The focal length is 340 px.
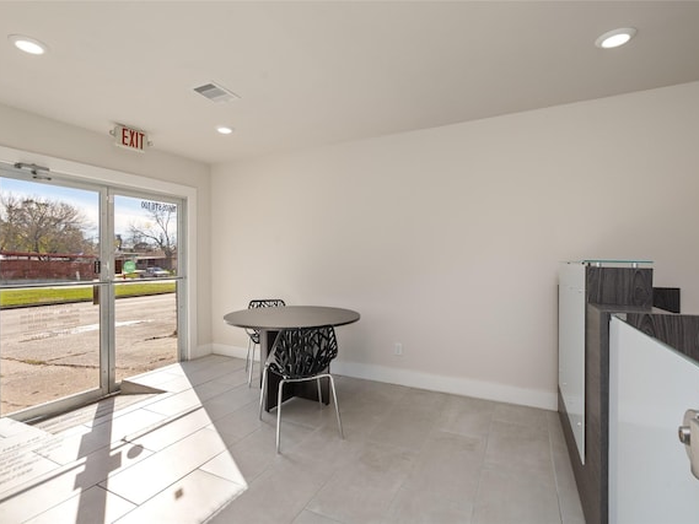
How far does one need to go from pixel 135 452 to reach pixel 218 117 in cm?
277

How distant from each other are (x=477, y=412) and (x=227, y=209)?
3.80 meters

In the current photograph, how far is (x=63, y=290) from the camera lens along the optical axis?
3162mm

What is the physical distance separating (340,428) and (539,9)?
284cm

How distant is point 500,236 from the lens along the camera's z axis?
10.3 ft

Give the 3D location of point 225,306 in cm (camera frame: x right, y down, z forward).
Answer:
(-172, 61, 467)

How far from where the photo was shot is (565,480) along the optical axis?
80.2 inches

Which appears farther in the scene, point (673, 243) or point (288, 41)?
point (673, 243)

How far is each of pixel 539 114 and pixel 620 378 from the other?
253 cm

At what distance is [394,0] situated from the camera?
1.72 metres

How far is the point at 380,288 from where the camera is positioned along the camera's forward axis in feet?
12.1

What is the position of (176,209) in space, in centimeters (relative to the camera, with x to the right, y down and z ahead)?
(-224, -68, 434)

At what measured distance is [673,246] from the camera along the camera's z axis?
260 centimetres

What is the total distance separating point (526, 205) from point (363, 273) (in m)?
1.70

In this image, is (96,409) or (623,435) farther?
(96,409)

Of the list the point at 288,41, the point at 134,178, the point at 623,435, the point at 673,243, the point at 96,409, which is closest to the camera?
the point at 623,435

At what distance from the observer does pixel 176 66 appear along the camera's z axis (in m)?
2.28

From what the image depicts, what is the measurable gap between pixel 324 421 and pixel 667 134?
11.3 ft

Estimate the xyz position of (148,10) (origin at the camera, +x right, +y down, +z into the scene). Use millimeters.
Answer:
(-1056, -1318, 1755)

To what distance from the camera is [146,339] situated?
3942 mm

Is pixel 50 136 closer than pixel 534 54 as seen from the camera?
No

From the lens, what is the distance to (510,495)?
1912 millimetres

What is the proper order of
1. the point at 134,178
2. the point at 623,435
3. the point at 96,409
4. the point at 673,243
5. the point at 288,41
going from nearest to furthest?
the point at 623,435
the point at 288,41
the point at 673,243
the point at 96,409
the point at 134,178
